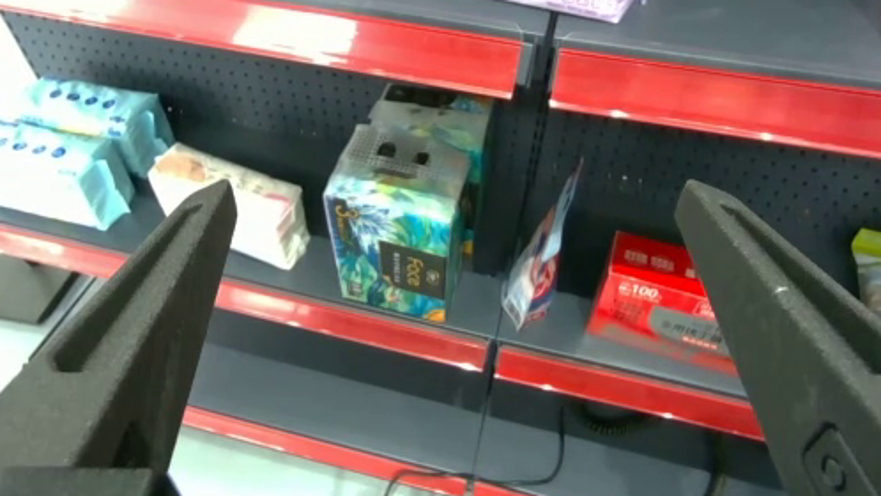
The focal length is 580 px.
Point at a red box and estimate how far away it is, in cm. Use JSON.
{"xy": [651, 302], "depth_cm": 60.6}
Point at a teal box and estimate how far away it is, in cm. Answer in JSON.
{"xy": [391, 195], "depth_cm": 56.2}
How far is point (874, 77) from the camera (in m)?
0.352
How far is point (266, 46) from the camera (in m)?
0.426
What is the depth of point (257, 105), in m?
0.863
